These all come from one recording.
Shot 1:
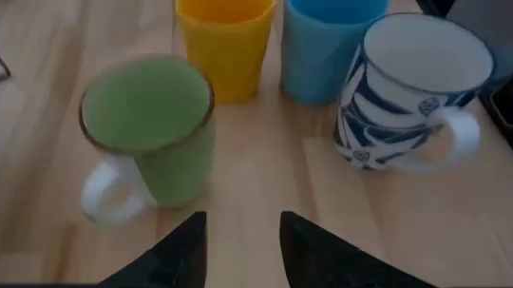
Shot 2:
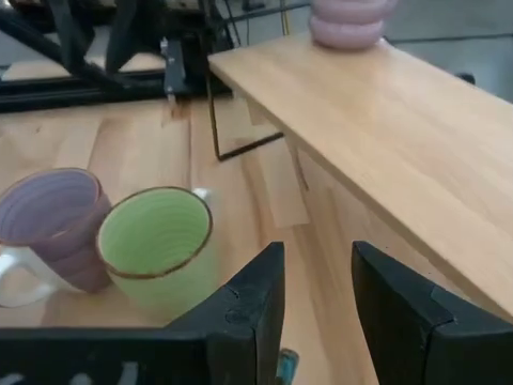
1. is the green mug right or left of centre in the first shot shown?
left
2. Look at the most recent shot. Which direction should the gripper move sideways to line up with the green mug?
left
